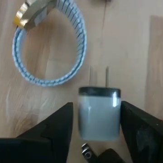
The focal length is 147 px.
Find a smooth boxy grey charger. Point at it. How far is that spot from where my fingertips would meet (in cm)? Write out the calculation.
Where the fingertips would meet: pixel (97, 108), depth ≈ 11.0 cm
Smooth boxy grey charger: pixel (98, 112), depth ≈ 9.4 cm
Forward = object depth − fingertip depth = 9.4 − 11.0 = -1.6 cm
Right of the fingertips ≈ -0.1 cm
Down from the fingertips ≈ 0.0 cm
Total distance = √(forward² + right² + down²) = √((-1.6)² + (-0.1)² + 0.0²) = 1.6 cm
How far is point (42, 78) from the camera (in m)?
0.124
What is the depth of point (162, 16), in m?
0.138
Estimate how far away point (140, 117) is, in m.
0.077
